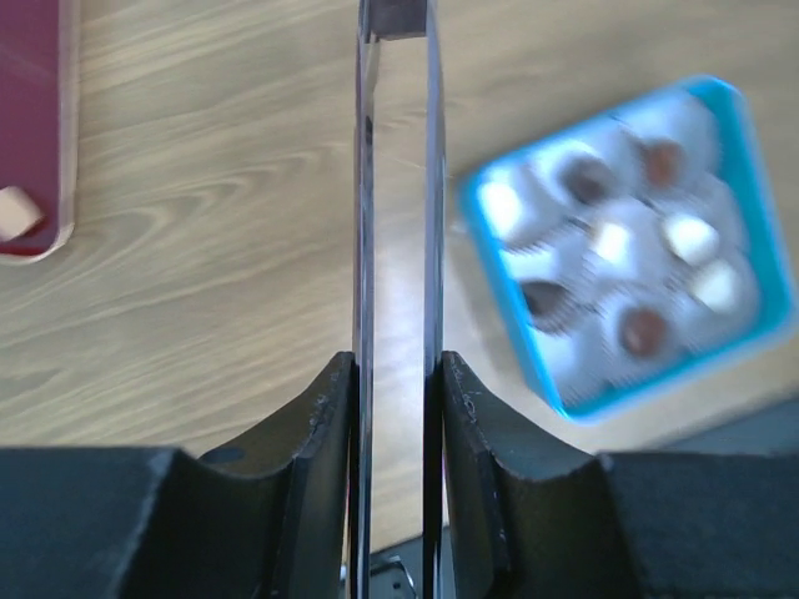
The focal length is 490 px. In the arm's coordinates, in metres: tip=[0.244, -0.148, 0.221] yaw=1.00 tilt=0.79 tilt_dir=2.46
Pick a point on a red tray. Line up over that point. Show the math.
Red tray: pixel (40, 30)
Going straight down, the gripper lands at: (370, 300)
Error right in the image ≈ -0.212 m
Error up in the image ≈ 0.181 m
Image right, in the arm's axes = (cos(yaw), sin(yaw)) = (cos(1.00), sin(1.00)) = (0.540, 0.841)
Image up, in the arm's axes = (-sin(yaw), cos(yaw)) = (-0.841, 0.540)
Move = error right × image right + error up × image up = -0.212 × (0.540, 0.841) + 0.181 × (-0.841, 0.540) = (-0.267, -0.081) m
Goal = tip + move = (0.244, -0.148) + (-0.267, -0.081) = (-0.023, -0.229) m
Distance to move = √((-0.267)² + (-0.081)²) = 0.279 m
Lined up already (within 0.02 m)? 0.279 ≥ 0.02, so no
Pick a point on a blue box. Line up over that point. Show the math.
Blue box: pixel (742, 169)
Going straight down, the gripper lands at: (370, 300)
Error right in the image ≈ 0.254 m
Error up in the image ≈ 0.091 m
Image right, in the arm's axes = (cos(yaw), sin(yaw)) = (cos(1.00), sin(1.00)) = (0.540, 0.841)
Image up, in the arm's axes = (-sin(yaw), cos(yaw)) = (-0.841, 0.540)
Move = error right × image right + error up × image up = 0.254 × (0.540, 0.841) + 0.091 × (-0.841, 0.540) = (0.061, 0.263) m
Goal = tip + move = (0.244, -0.148) + (0.061, 0.263) = (0.305, 0.115) m
Distance to move = √(0.061² + 0.263²) = 0.270 m
Lined up already (within 0.02 m)? 0.270 ≥ 0.02, so no
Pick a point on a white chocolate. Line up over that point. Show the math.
White chocolate: pixel (20, 212)
Going straight down, the gripper lands at: (370, 300)
Error right in the image ≈ -0.231 m
Error up in the image ≈ 0.063 m
Image right, in the arm's axes = (cos(yaw), sin(yaw)) = (cos(1.00), sin(1.00)) = (0.540, 0.841)
Image up, in the arm's axes = (-sin(yaw), cos(yaw)) = (-0.841, 0.540)
Move = error right × image right + error up × image up = -0.231 × (0.540, 0.841) + 0.063 × (-0.841, 0.540) = (-0.178, -0.160) m
Goal = tip + move = (0.244, -0.148) + (-0.178, -0.160) = (0.066, -0.308) m
Distance to move = √((-0.178)² + (-0.160)²) = 0.239 m
Lined up already (within 0.02 m)? 0.239 ≥ 0.02, so no
